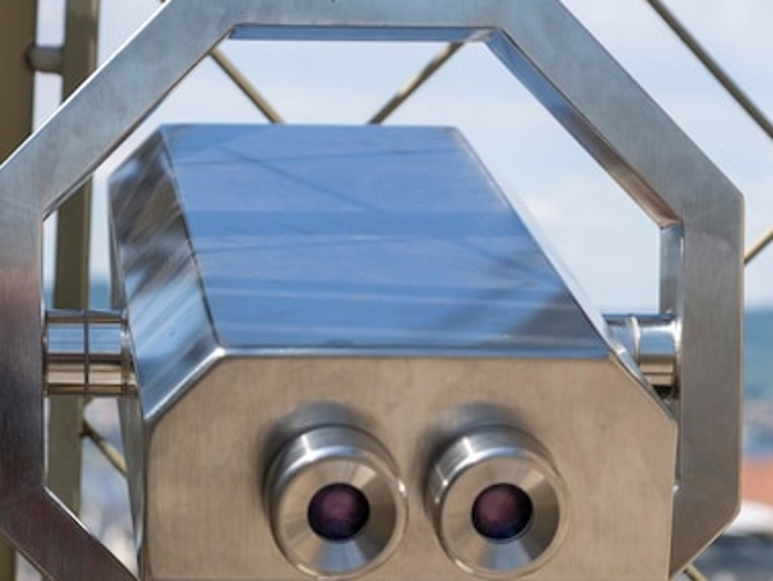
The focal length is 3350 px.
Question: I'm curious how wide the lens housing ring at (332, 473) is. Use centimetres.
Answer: roughly 7.5 cm

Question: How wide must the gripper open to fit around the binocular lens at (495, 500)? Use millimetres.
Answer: roughly 75 mm

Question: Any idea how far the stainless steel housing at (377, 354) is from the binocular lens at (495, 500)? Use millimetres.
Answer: roughly 104 mm

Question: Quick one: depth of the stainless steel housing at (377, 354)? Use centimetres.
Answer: roughly 185.4 cm

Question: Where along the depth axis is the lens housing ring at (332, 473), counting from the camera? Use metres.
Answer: roughly 1.824 m

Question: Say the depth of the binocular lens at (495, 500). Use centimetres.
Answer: roughly 186.3 cm

